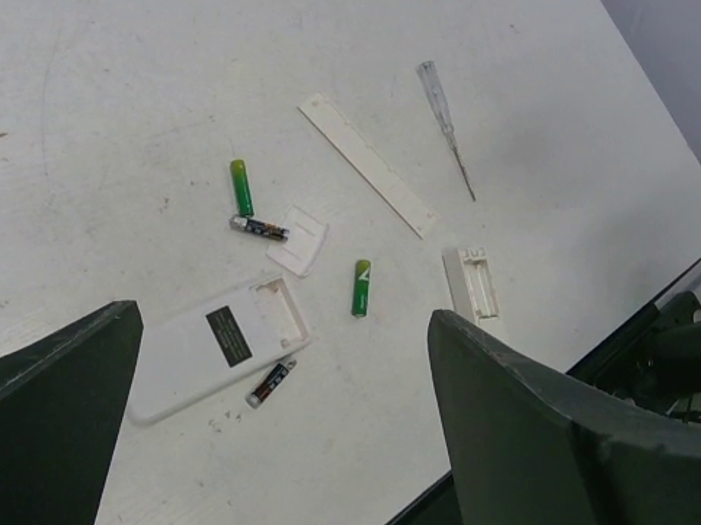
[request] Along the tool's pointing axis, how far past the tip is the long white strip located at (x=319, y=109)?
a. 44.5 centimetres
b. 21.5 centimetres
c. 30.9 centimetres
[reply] c. 30.9 centimetres
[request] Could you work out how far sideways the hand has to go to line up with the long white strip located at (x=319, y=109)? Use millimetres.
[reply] 15 millimetres to the right
